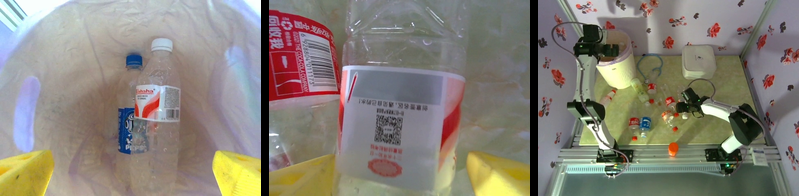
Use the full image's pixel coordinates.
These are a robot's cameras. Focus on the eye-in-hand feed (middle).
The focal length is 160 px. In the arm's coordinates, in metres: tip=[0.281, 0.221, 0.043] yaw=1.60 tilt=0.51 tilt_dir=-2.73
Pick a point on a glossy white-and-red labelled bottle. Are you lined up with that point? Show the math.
Glossy white-and-red labelled bottle: at (399, 130)
Spot straight below the gripper: (403, 160)
Gap right in the image: about 0.005 m, ignoring height (the point only appears left of the landing spot because of the viewpoint)
Gap up in the image: about 0.022 m
Image right, in the arm's axes = (cos(yaw), sin(yaw)) = (cos(1.60), sin(1.60)) = (-0.029, 1.000)
Image up, in the arm's axes = (-sin(yaw), cos(yaw)) = (-1.000, -0.029)
Move = gap right * image right + gap up * image up = 0.005 * (-0.029, 1.000) + 0.022 * (-1.000, -0.029) = (-0.022, 0.004) m
Goal = tip + move = (0.281, 0.221) + (-0.022, 0.004) = (0.259, 0.225) m
Distance to move = sqrt((-0.022)^2 + 0.004^2) = 0.022 m
Lined up (within 0.02 m)? 0.022 >= 0.02, so no
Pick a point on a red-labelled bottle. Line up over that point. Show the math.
Red-labelled bottle: at (297, 61)
Spot straight below the gripper: (403, 160)
Gap right in the image: about -0.052 m
Gap up in the image: about 0.057 m
Image right, in the arm's axes = (cos(yaw), sin(yaw)) = (cos(1.60), sin(1.60)) = (-0.029, 1.000)
Image up, in the arm's axes = (-sin(yaw), cos(yaw)) = (-1.000, -0.029)
Move = gap right * image right + gap up * image up = -0.052 * (-0.029, 1.000) + 0.057 * (-1.000, -0.029) = (-0.055, -0.054) m
Goal = tip + move = (0.281, 0.221) + (-0.055, -0.054) = (0.226, 0.167) m
Distance to move = sqrt((-0.055)^2 + (-0.054)^2) = 0.077 m
Already lined up (within 0.02 m)? 0.077 >= 0.02, so no
